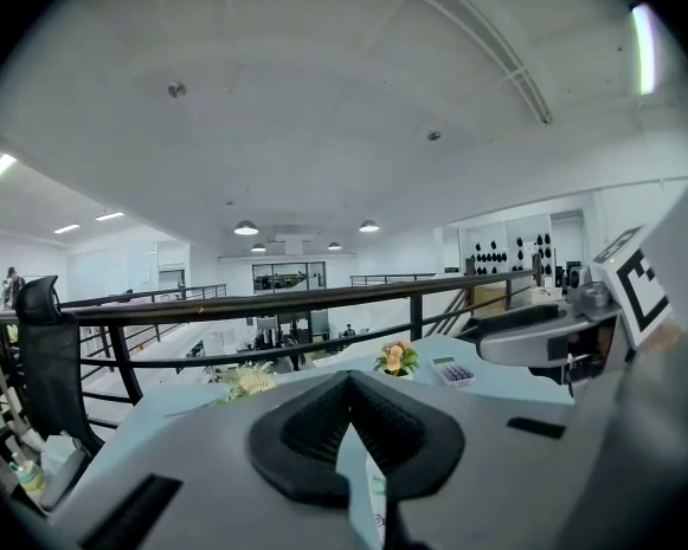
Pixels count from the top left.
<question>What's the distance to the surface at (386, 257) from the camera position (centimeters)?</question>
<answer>I'd say 580.7cm.</answer>
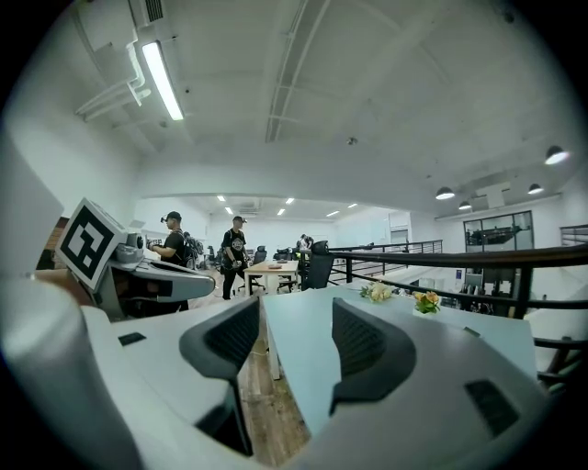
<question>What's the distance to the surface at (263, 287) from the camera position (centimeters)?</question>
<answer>I'd say 335.6cm.</answer>
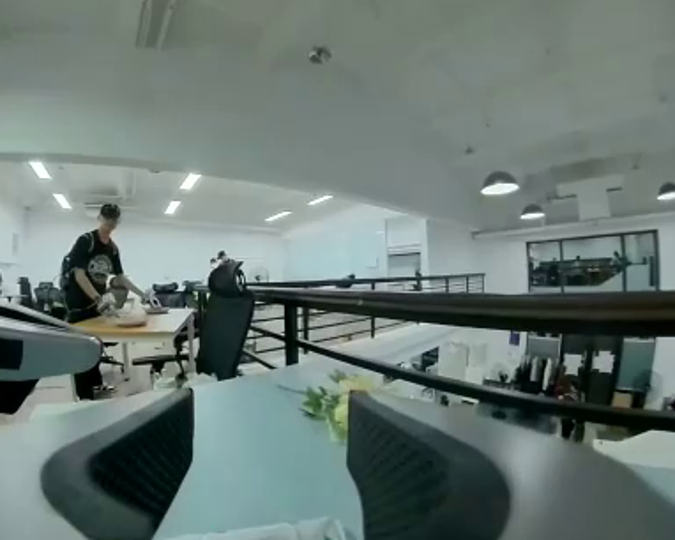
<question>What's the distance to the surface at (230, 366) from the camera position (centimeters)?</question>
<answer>I'd say 107.4cm.</answer>
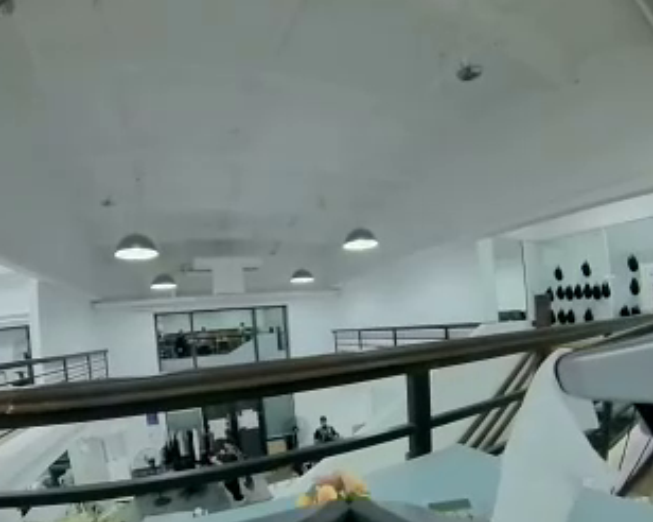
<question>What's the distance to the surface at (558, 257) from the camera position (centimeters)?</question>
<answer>I'd say 412.8cm.</answer>
